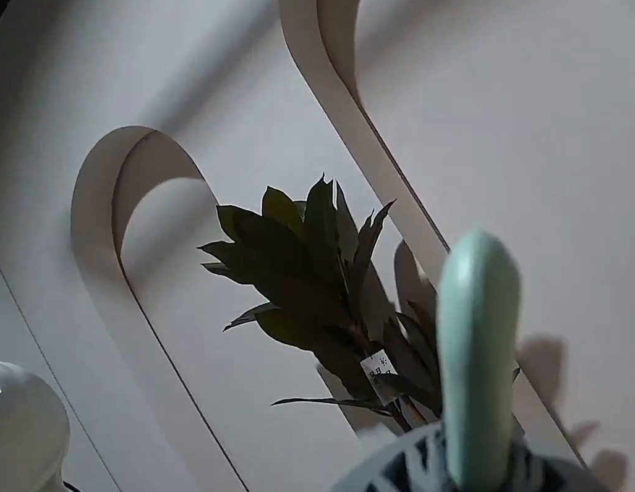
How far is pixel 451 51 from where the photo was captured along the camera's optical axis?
164.9 cm

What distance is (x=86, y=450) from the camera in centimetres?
256.8

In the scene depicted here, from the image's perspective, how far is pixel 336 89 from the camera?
180.5cm

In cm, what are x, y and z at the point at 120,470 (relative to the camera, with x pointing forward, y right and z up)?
(253.1, -81.3, -90.0)

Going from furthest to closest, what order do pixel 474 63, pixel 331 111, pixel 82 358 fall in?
pixel 82 358
pixel 331 111
pixel 474 63

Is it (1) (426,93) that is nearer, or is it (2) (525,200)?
(2) (525,200)

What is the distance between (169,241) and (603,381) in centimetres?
165.9

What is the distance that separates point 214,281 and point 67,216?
0.637 metres

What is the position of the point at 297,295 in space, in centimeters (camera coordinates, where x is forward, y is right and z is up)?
(147.1, -5.5, -11.8)

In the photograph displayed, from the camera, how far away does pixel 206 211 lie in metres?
2.278

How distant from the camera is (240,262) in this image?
4.908 ft

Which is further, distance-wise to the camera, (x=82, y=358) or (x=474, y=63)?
(x=82, y=358)

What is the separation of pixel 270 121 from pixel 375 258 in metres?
0.509

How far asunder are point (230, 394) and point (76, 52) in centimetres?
135.9

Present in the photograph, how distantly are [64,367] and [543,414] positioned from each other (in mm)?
1961

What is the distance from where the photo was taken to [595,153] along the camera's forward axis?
1448 millimetres

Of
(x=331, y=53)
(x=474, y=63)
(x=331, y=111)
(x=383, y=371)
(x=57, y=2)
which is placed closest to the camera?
(x=383, y=371)

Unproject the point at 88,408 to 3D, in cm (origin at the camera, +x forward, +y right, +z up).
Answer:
(257.4, -94.3, -65.2)

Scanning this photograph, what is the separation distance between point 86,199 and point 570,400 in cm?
191.9

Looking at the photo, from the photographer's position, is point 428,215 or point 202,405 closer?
point 428,215

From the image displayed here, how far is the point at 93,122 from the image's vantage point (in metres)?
2.278

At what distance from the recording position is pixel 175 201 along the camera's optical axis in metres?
2.367

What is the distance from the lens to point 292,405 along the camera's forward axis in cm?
217.8
